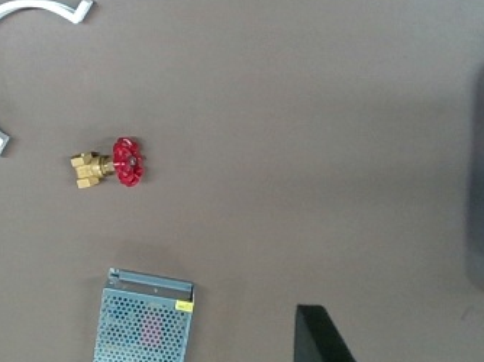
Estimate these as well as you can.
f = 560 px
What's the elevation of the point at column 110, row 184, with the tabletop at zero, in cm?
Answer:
~0.0 centimetres
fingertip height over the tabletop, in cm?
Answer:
~45.1 centimetres
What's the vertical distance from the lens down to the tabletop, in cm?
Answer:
~60.4 centimetres
